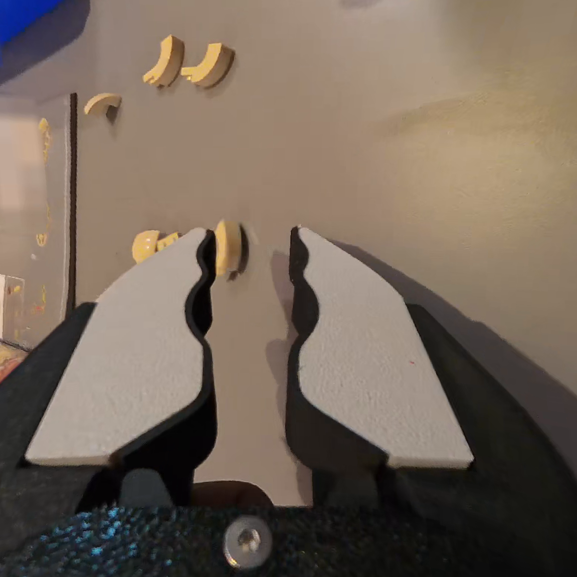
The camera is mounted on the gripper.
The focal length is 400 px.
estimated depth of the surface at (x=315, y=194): 157 mm
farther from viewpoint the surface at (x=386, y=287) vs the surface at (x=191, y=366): the surface at (x=386, y=287)
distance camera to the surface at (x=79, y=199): 251 mm
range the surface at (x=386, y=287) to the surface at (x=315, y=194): 67 mm
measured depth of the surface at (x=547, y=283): 119 mm
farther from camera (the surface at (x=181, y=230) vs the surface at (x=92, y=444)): the surface at (x=181, y=230)
